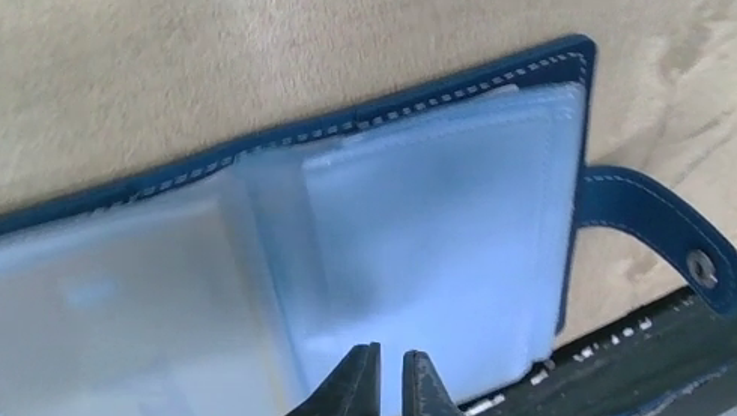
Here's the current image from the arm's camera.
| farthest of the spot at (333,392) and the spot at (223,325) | the spot at (223,325) |
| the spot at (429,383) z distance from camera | 11.4 centimetres |
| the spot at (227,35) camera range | 11.5 centimetres |
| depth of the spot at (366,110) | 13.3 centimetres |
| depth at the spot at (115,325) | 13.7 centimetres |
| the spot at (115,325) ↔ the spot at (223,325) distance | 2.3 centimetres |
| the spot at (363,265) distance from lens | 15.2 centimetres |
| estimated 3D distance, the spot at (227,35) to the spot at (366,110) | 3.1 centimetres |
